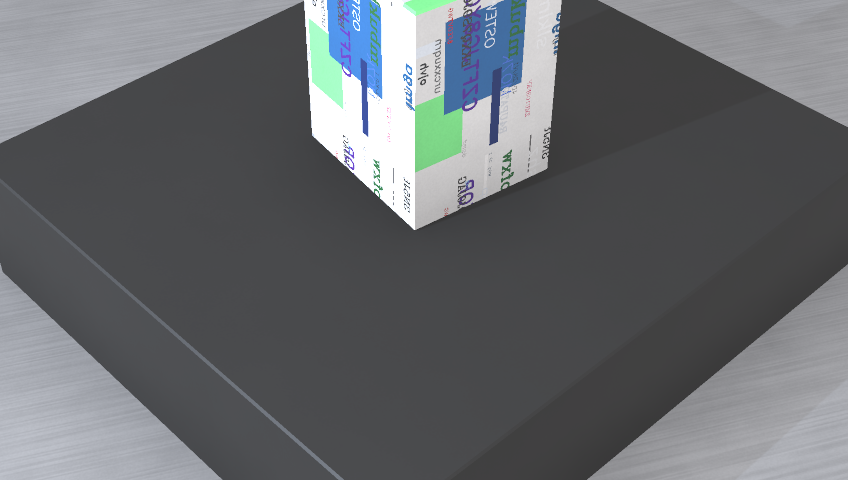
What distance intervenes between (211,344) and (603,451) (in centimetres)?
14.0

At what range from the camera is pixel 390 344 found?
43.4 cm

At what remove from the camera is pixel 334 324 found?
440mm

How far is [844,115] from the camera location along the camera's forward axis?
0.630m

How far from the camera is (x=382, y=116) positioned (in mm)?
461

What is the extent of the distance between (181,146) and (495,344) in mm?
154

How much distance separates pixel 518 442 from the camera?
0.414 m

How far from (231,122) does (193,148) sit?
0.021m

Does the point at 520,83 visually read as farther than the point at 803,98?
No

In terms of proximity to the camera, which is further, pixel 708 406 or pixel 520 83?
pixel 708 406

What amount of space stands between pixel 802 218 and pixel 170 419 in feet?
0.780

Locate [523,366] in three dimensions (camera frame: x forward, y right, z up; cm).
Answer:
(42.7, 3.1, -4.0)

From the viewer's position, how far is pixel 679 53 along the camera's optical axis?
560mm

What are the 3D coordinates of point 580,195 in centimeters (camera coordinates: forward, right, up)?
(49.1, 5.7, 1.6)

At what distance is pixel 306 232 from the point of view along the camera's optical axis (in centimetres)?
47.4

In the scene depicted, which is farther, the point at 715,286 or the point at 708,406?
the point at 708,406

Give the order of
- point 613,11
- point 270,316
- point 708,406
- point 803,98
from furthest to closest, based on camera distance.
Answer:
point 803,98 → point 613,11 → point 708,406 → point 270,316

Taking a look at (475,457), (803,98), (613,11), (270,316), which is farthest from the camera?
(803,98)

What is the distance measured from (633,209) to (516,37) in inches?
3.14

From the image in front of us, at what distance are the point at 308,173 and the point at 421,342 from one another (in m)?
0.096

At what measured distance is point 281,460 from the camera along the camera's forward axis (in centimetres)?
41.9

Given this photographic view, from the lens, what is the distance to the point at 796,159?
50.7 centimetres

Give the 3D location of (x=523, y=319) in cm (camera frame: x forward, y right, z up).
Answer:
(44.3, 3.3, -2.6)
